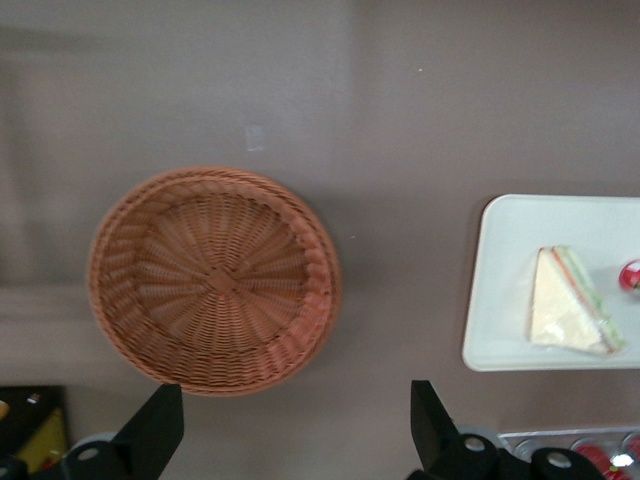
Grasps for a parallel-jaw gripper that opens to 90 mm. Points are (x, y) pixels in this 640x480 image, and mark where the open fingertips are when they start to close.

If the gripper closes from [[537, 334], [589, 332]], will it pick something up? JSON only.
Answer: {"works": false, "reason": "finger_hits_object"}

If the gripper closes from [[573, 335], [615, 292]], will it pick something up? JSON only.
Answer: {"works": false, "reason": "slips"}

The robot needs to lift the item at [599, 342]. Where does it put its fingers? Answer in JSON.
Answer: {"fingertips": [[568, 321], [621, 319]]}

